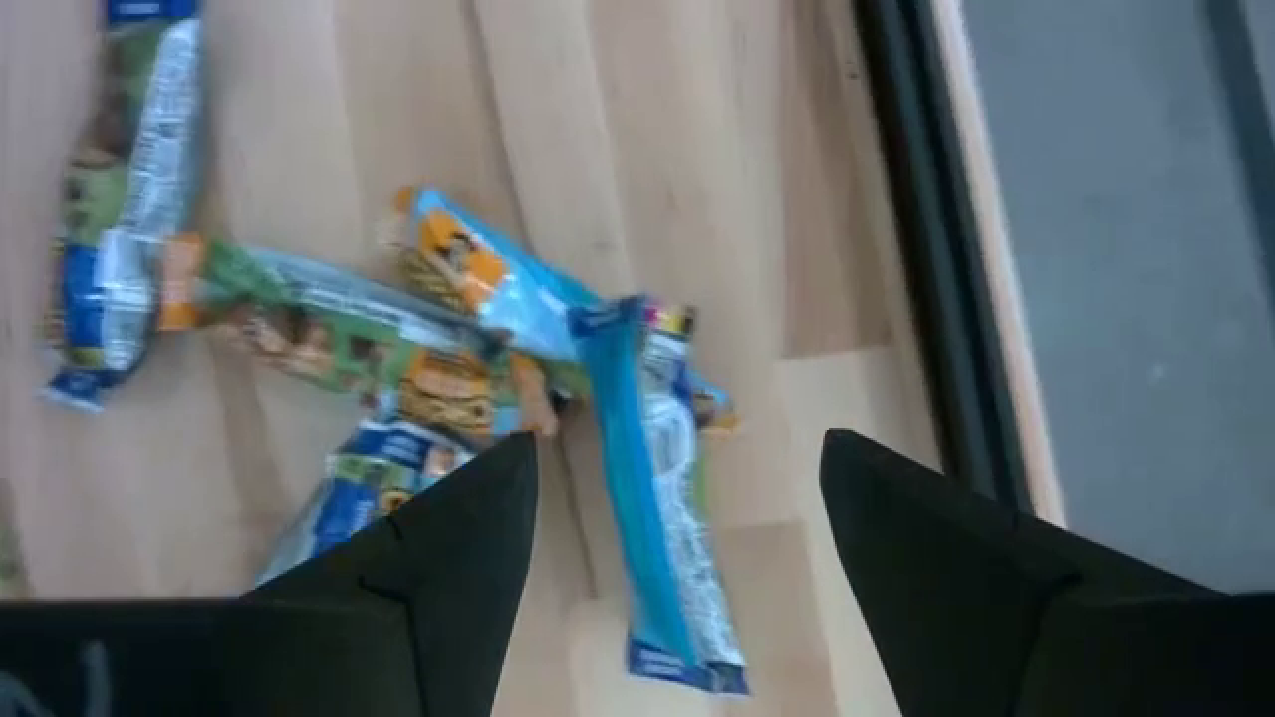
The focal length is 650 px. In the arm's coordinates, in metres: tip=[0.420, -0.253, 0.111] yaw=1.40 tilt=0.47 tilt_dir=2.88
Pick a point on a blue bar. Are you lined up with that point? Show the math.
Blue bar: at (658, 478)
Spot straight below the gripper: (662, 448)
Offset right in the picture ≈ 0.000 m
Offset up in the picture ≈ -0.009 m
Picture right, in the arm's axes = (cos(yaw), sin(yaw)) = (cos(1.40), sin(1.40)) = (0.170, 0.985)
Picture up, in the arm's axes = (-sin(yaw), cos(yaw)) = (-0.985, 0.170)
Move = offset right × picture right + offset up × picture up = 0.000 × (0.170, 0.985) + (-0.009) × (-0.985, 0.170) = (0.009, -0.002) m
Goal = tip + move = (0.420, -0.253) + (0.009, -0.002) = (0.429, -0.255) m
Distance to move = √(0.009² + (-0.002)²) = 0.009 m
Lined up (within 0.02 m)? 0.009 < 0.02, so yes
